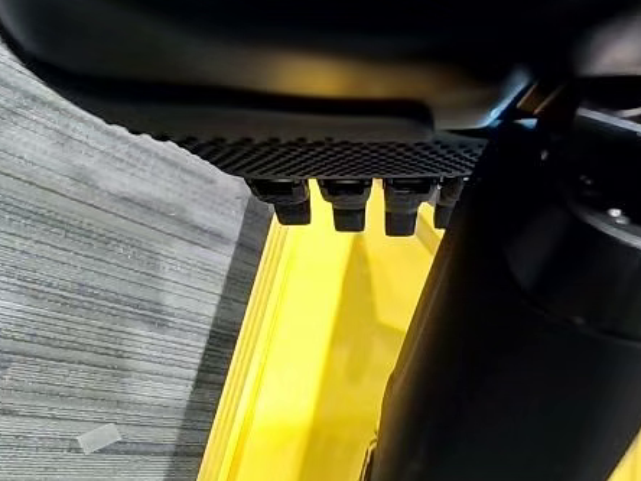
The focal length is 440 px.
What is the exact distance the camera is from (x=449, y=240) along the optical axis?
0.235 ft

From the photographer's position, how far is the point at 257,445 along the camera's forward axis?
18.12 inches

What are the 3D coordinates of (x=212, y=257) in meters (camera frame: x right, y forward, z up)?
(-0.153, 0.660, -0.028)

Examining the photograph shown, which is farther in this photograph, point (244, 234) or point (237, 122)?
point (244, 234)

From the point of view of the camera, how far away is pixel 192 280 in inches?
25.28

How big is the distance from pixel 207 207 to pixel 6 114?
0.772 ft

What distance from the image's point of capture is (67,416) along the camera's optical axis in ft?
1.828

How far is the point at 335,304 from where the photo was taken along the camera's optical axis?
526 millimetres

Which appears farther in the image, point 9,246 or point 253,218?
point 253,218

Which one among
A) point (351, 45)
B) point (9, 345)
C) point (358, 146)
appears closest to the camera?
point (351, 45)

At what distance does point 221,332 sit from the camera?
663mm

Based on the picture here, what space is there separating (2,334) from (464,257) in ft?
1.978

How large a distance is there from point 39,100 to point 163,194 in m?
0.163

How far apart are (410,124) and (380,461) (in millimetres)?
70

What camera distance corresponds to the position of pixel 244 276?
0.686 meters

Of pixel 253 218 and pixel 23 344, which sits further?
pixel 253 218

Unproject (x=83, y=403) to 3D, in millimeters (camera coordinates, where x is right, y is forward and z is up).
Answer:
(-286, 566, -201)

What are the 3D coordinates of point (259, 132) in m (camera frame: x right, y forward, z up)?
(-0.010, 0.075, 0.017)

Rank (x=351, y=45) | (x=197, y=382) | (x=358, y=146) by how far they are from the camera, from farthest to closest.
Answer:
(x=197, y=382) > (x=358, y=146) > (x=351, y=45)

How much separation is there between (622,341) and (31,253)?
615 mm

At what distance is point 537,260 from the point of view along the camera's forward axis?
0.057 metres

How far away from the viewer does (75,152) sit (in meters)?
0.576

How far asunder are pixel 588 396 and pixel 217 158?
83 millimetres
